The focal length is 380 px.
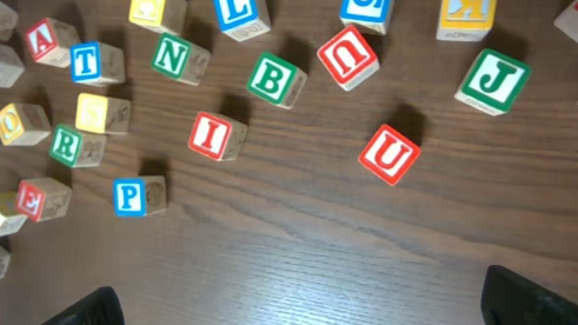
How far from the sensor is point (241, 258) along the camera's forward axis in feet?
1.038

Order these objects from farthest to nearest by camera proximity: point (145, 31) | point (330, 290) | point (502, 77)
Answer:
point (145, 31) → point (330, 290) → point (502, 77)

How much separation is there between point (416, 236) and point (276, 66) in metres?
0.158

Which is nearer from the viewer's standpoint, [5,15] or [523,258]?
[523,258]

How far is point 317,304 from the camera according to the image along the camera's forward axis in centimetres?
29.9

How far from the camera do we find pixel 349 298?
29.2cm

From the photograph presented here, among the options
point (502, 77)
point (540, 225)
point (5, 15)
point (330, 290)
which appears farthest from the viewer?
point (5, 15)

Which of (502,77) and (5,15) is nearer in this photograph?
(502,77)

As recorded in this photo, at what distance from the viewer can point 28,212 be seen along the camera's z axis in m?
0.344

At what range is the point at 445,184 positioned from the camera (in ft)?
0.879

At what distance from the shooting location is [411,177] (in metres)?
0.275

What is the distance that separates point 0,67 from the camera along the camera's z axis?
1.167 feet

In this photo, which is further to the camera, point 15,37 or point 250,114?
point 15,37

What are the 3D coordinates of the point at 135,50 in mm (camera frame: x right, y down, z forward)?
(-135, -99, 337)

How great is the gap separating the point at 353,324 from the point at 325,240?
0.223ft

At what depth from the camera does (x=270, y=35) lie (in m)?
0.301

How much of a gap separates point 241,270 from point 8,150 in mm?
277

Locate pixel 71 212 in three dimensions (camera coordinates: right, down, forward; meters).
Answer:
(-0.211, 0.049, 0.367)

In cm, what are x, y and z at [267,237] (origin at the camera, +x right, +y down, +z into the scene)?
(-1.7, 6.1, 30.9)

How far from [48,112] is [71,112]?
2.8cm

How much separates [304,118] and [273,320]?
0.166 metres

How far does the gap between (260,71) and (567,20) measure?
0.194 m

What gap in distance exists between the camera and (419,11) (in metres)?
0.268
